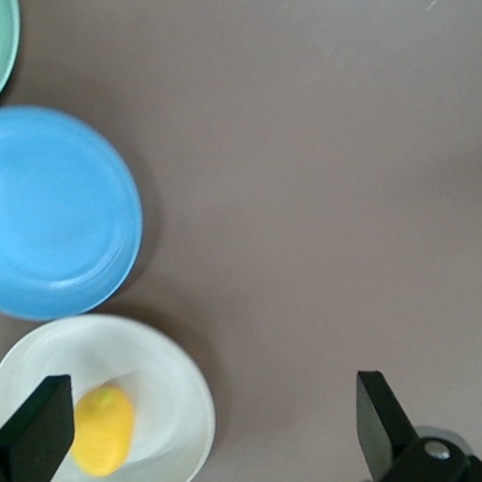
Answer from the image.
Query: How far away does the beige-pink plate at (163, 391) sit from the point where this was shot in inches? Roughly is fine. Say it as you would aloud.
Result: twenty inches
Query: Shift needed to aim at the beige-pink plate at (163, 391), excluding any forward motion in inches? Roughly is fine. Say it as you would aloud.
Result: three inches left and seven inches down
